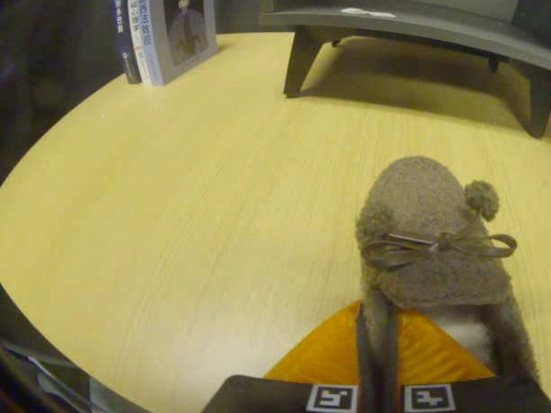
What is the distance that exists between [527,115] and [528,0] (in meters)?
0.240

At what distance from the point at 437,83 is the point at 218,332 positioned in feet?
1.476

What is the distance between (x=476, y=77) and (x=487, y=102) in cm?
11.0

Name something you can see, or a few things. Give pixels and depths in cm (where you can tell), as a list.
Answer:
- light wooden tabletop (185, 192): 25.1 cm
- dark grey shoe cabinet (420, 20): 21.7 cm
- brown fuzzy shoe (434, 237)

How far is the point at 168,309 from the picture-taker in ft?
0.586

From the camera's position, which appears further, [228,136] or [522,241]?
[228,136]

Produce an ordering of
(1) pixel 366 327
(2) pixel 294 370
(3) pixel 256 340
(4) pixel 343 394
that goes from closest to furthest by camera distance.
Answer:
(4) pixel 343 394, (2) pixel 294 370, (1) pixel 366 327, (3) pixel 256 340

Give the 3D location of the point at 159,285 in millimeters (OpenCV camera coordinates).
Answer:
(-86, 62, 192)

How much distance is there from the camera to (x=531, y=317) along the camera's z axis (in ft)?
0.415

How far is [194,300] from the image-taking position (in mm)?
182

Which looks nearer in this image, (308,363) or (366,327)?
(308,363)

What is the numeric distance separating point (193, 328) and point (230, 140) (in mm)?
203

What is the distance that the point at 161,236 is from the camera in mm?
221

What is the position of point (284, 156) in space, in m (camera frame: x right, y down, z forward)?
(0.006, -0.052, 0.267)

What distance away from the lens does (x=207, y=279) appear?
7.53 inches

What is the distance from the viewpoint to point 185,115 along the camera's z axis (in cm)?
34.7

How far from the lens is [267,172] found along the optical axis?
255 mm

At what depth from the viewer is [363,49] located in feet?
1.528
